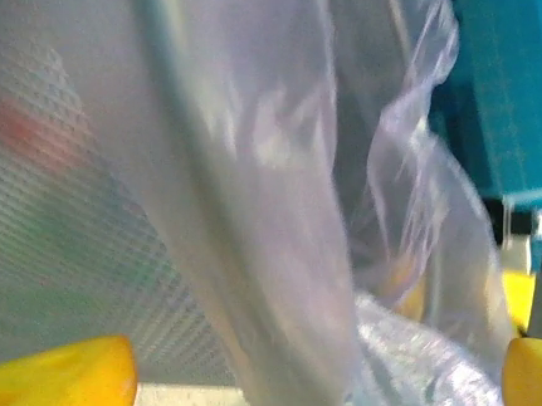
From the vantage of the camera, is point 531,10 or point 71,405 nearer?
point 71,405

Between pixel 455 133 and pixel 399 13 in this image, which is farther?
pixel 455 133

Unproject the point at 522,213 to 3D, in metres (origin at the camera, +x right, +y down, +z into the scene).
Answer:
(0.193, 0.008, 0.361)

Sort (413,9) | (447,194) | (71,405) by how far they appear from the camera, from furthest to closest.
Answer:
(413,9)
(447,194)
(71,405)

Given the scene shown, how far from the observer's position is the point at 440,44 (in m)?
0.284

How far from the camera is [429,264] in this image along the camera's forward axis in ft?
0.813

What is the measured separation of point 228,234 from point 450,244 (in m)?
0.179

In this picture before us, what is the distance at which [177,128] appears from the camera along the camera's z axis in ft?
0.293

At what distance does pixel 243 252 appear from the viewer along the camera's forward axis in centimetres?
9.6

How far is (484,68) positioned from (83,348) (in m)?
0.767

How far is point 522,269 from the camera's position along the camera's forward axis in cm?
35.8

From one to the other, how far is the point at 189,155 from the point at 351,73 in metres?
0.235

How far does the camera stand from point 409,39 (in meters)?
0.284

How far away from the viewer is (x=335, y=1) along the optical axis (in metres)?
0.289

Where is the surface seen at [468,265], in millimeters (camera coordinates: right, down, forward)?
(99, 31, 238)

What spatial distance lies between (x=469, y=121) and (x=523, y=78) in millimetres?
99

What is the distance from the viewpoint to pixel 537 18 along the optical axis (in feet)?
2.245
